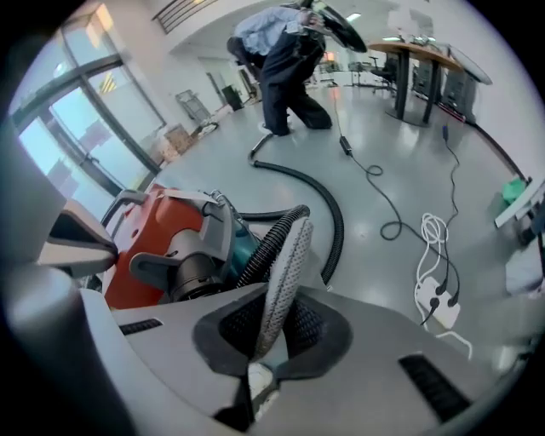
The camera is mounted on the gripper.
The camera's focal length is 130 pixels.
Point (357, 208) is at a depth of 19.4 inches.
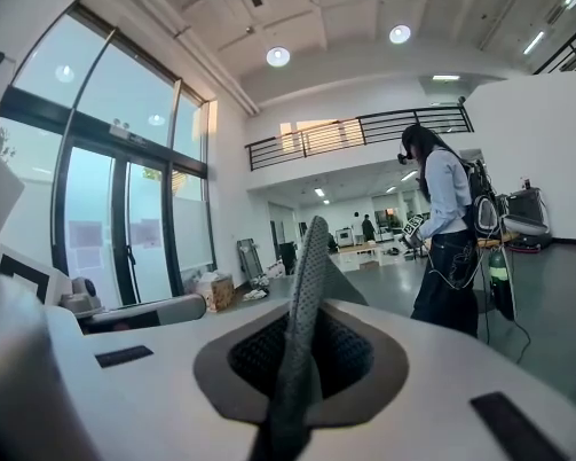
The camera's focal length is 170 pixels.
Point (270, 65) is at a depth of 142.0 inches.
